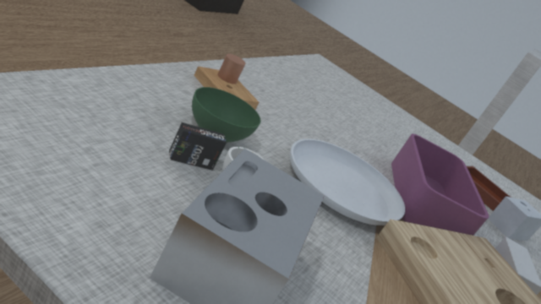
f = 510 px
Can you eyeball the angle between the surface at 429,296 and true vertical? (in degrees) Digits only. 0
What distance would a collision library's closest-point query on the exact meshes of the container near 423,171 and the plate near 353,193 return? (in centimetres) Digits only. 0.7
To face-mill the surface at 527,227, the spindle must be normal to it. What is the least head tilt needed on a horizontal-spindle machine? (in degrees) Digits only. 0
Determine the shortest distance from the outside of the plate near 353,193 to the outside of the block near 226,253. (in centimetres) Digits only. 10.6
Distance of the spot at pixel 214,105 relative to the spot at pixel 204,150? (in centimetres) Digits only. 14.0
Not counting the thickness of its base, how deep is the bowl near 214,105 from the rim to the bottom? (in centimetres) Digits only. 3.8
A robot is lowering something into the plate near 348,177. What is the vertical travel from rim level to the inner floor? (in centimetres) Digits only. 1.7
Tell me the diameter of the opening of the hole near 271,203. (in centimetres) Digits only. 3.3
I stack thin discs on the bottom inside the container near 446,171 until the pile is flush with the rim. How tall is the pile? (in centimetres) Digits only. 5.8
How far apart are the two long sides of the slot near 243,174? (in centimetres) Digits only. 1.5
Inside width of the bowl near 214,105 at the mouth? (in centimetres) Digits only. 9.3
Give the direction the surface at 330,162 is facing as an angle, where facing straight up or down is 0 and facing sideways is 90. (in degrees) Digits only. 1
